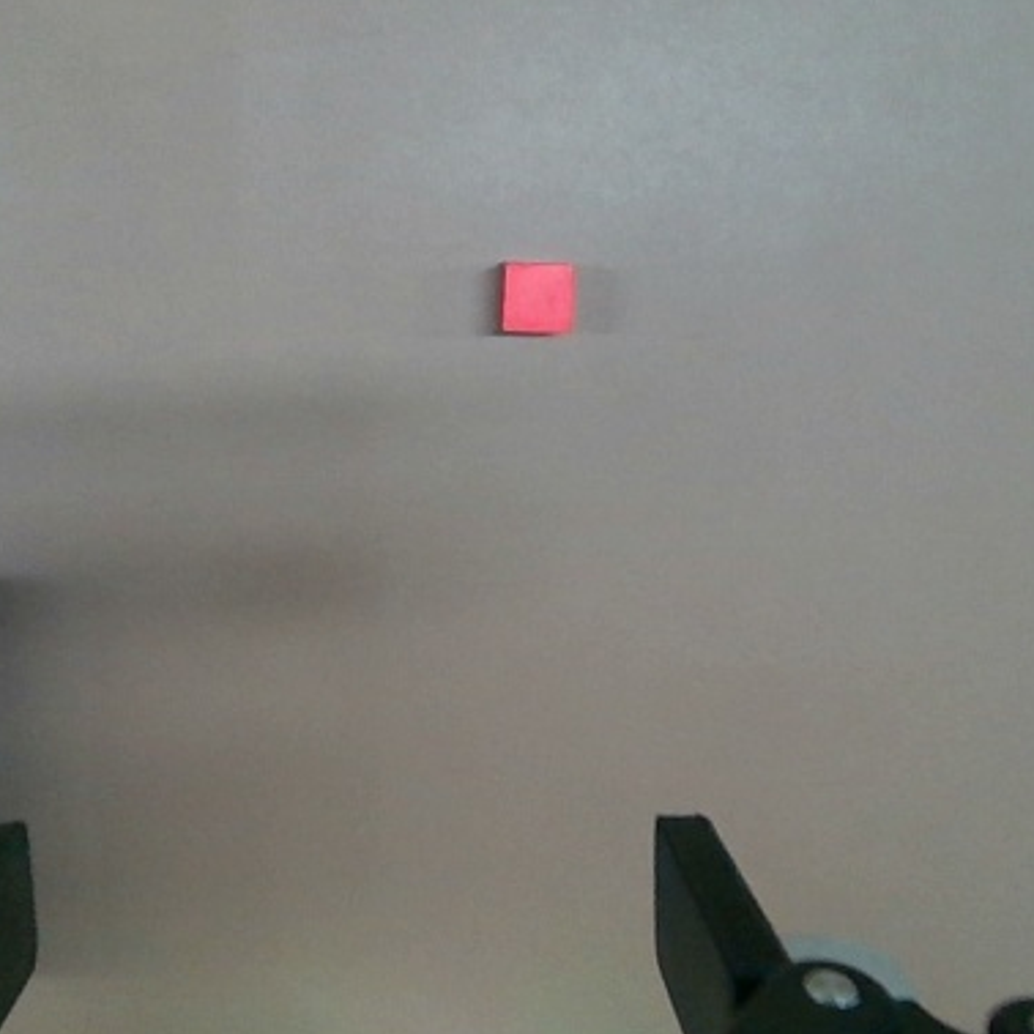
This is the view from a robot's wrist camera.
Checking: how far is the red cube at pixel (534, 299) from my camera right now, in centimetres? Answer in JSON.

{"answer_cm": 55.1}

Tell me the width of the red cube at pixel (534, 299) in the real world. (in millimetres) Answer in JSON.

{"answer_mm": 40}

